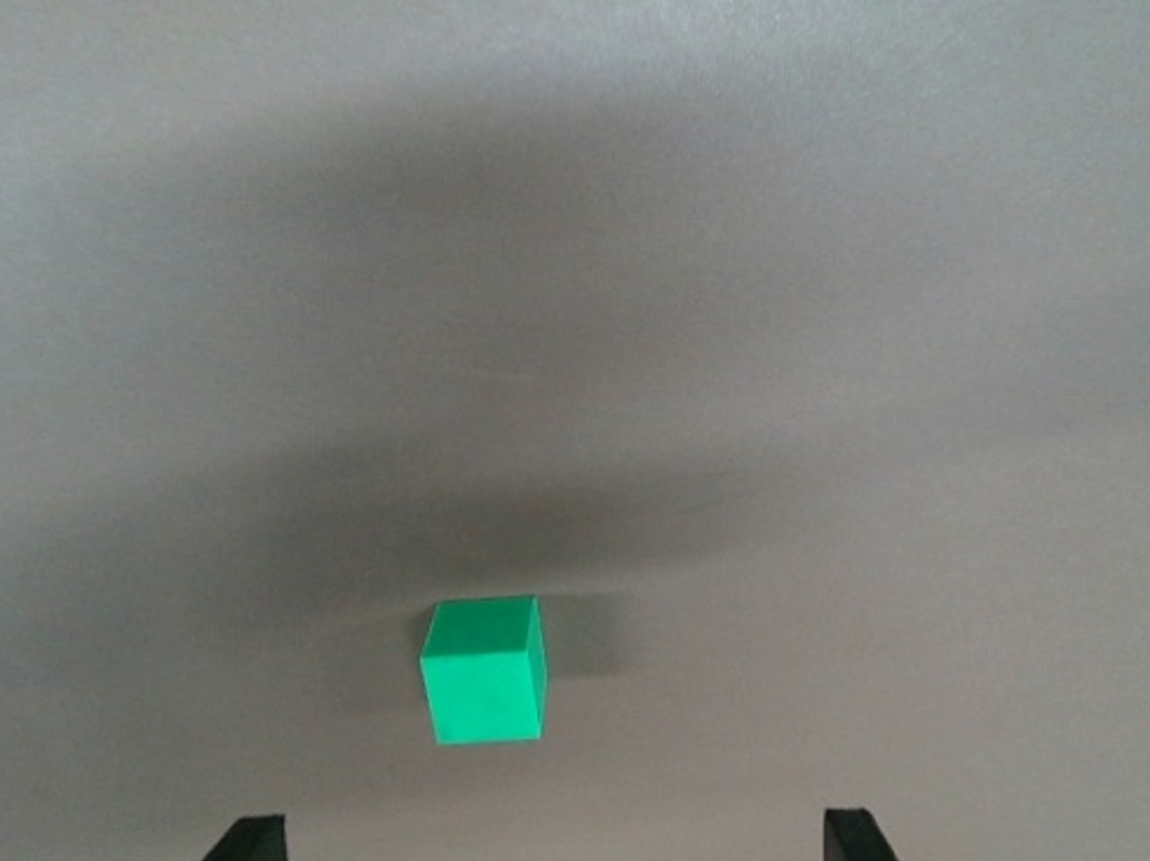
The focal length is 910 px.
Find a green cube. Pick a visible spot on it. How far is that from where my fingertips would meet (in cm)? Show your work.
Where the fingertips would meet: at (558, 829), depth ≈ 16.4 cm
Green cube: at (484, 669), depth ≈ 28.7 cm
Ahead = object depth - fingertip depth = 28.7 - 16.4 = 12.3 cm
Right of the fingertips ≈ -3.2 cm
Down from the fingertips ≈ -0.6 cm
Total distance = √(ahead² + right² + down²) = √(12.3² + (-3.2)² + (-0.6)²) = 12.7 cm
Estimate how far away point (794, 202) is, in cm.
25.9
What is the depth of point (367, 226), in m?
0.262
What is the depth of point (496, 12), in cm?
23.8
